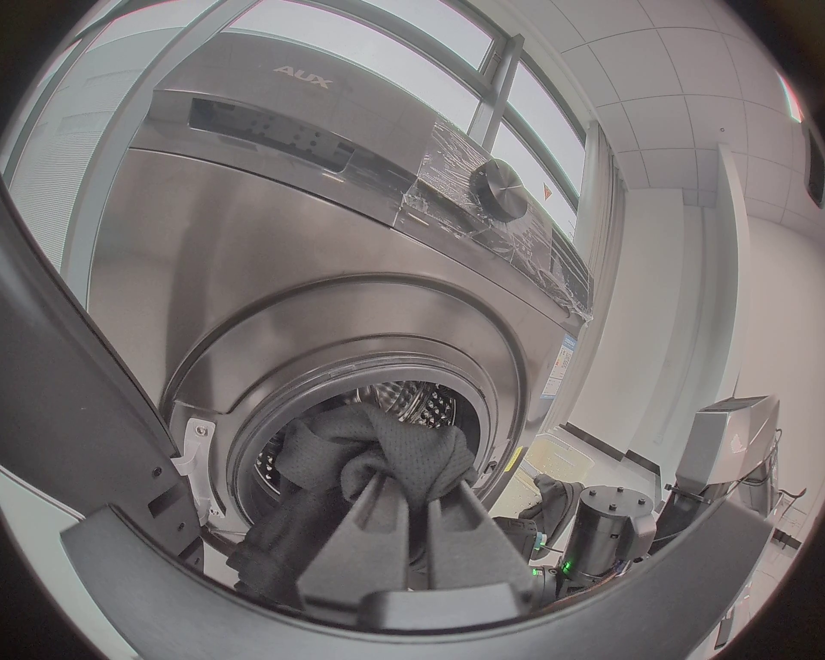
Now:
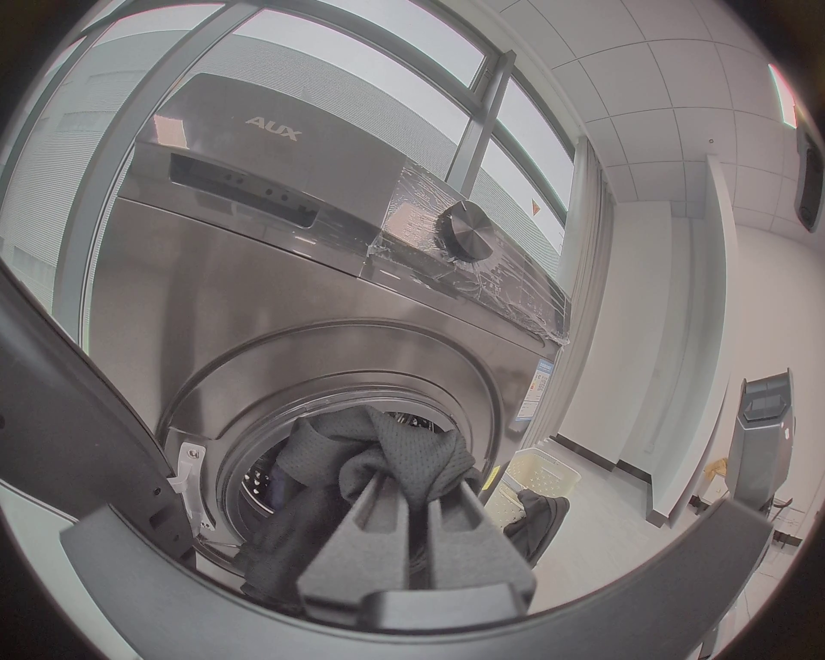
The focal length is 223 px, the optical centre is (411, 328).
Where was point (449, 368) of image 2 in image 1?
[480, 336]
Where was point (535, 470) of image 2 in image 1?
[548, 456]
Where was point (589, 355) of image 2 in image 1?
[600, 343]
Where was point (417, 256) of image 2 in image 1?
[452, 210]
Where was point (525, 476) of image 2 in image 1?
[538, 462]
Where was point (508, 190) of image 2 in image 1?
[519, 174]
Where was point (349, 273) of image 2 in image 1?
[382, 223]
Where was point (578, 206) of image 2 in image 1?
[590, 191]
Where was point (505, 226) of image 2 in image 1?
hidden
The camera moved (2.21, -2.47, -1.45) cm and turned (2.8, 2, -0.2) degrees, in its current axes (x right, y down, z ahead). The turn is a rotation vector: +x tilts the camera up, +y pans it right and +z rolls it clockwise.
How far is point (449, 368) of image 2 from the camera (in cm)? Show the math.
Same point in image 1: (480, 336)
Lens distortion: small
Without the rotation = (480, 336) rotated by (-2.8, -2, 0.2) degrees = (472, 347)
Parallax in x = 472 - 449 = 23 px
Pixels from centre = 472 - 411 = 61 px
Depth = (focal length · move right - pixels from centre · move ahead) / parallax = (223 · 2.21 - 61 · (-1.45)) / 23 = (492.83 - (-88.45)) / 23 = 581.28 / 23 = 25.3 cm
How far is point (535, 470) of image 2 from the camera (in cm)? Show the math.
Same point in image 1: (548, 456)
Lens distortion: too large to triangulate
Depth ≈ 78.9 cm
